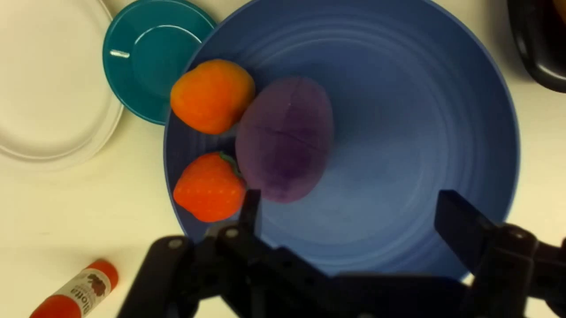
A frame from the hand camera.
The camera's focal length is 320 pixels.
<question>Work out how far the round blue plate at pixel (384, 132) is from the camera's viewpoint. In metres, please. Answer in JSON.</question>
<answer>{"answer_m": 0.256}</answer>
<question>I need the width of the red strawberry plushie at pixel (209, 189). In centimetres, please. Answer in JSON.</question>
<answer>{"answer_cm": 5.0}</answer>
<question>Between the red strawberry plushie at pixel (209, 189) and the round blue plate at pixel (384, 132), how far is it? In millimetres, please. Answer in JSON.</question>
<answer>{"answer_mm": 142}</answer>
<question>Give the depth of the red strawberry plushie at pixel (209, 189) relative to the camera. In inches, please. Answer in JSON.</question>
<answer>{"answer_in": 9.2}</answer>
